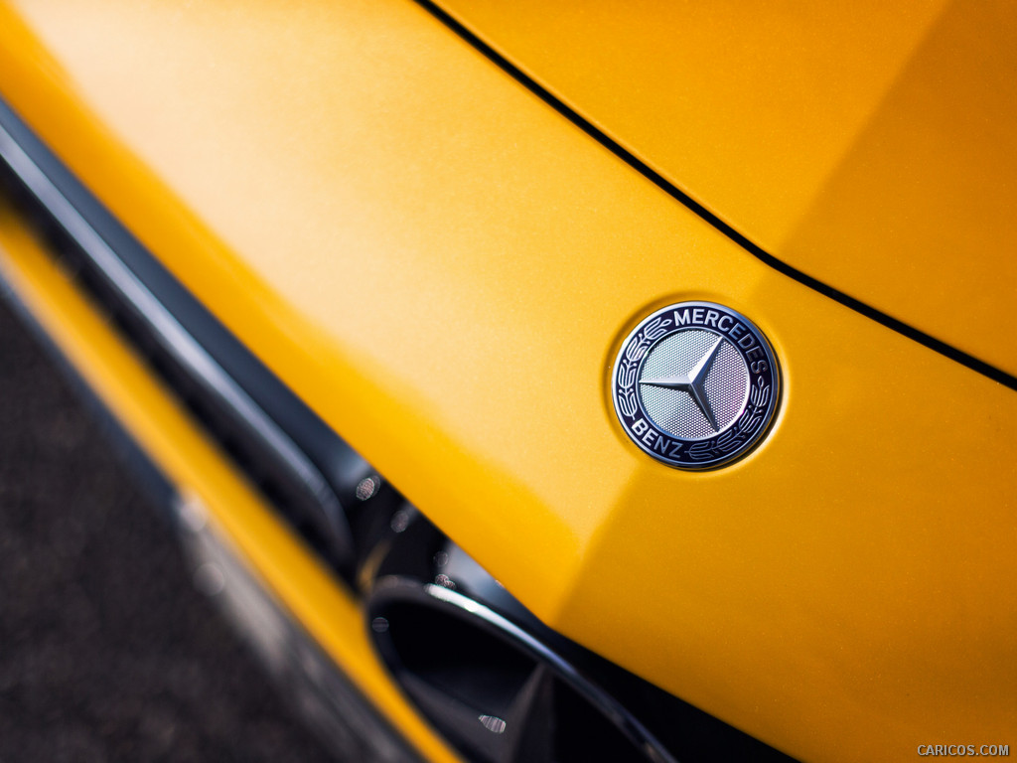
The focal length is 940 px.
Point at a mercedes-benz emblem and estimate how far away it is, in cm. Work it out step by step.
Position in the image: (694, 385)
Endpoints: (611, 381), (778, 387)
Apparent span = √((778 - 611)² + (387 - 381)²) = 167 px
Real span ≈ 5.6 cm
Distance = focal length × real span / apparent span = 940 × 5.6 / 167 = 31.5 cm
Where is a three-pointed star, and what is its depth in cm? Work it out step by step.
Position in the image: (692, 382)
Endpoints: (688, 395), (717, 337)
Apparent span = √((717 - 688)² + (395 - 337)²) = 65 px
Real span ≈ 2.2 cm
Distance = focal length × real span / apparent span = 940 × 2.2 / 65 = 31.8 cm
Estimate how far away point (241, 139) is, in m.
0.359
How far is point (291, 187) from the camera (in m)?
0.352
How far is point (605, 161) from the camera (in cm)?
34.2
